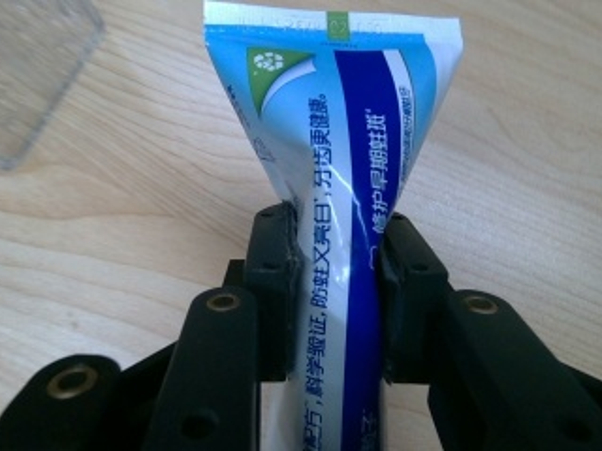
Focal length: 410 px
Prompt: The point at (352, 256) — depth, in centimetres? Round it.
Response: 8 cm or so.

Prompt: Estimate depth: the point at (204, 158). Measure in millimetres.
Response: That's 167 mm.

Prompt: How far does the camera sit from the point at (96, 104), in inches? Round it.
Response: Depth: 7 in.

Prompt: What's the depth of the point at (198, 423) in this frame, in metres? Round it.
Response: The camera is 0.05 m from the point at (198, 423).

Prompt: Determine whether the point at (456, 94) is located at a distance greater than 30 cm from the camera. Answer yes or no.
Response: no

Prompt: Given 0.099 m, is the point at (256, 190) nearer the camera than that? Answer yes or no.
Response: no

